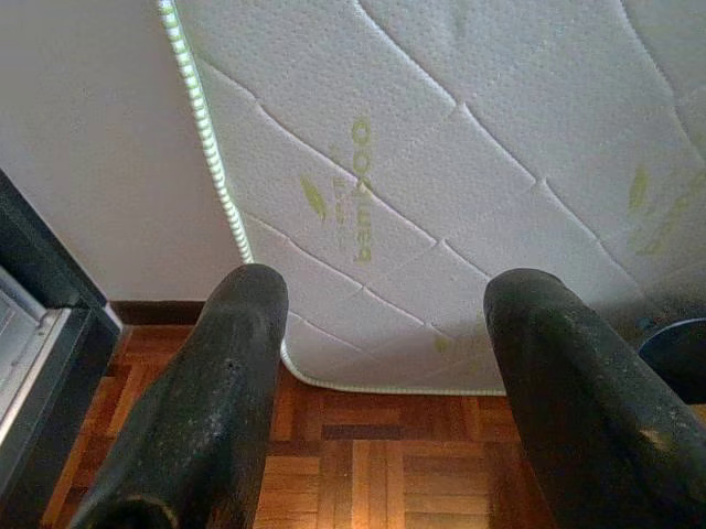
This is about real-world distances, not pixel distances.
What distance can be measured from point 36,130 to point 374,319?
0.464 meters

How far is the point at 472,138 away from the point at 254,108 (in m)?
0.170

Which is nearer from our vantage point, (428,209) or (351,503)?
(428,209)

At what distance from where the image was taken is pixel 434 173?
0.377 metres

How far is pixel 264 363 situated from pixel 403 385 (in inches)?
26.33

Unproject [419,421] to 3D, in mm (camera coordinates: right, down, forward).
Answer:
(100, 246, 715)

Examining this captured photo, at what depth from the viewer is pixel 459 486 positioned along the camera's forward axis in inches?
25.90

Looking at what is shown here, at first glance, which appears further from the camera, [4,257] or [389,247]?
[4,257]

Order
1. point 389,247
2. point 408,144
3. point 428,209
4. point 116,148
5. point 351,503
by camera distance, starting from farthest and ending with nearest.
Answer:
point 351,503 → point 116,148 → point 389,247 → point 428,209 → point 408,144

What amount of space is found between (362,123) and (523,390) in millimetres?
291

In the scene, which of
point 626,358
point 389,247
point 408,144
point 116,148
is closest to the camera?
point 626,358

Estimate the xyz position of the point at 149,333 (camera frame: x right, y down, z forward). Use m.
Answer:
(-0.393, 0.124, 0.842)

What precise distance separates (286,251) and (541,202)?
0.823 ft

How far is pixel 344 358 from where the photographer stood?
65.1 cm

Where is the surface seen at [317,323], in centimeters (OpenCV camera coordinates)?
(-5.1, 7.2, 57.4)

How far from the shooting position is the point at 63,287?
2.392ft

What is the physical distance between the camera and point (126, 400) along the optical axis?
0.767 metres

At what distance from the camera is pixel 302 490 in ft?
2.171

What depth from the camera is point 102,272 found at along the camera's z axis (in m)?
0.751

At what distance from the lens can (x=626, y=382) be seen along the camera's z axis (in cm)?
6.2

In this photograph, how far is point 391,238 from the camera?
1.457ft

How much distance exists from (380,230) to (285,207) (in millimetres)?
94
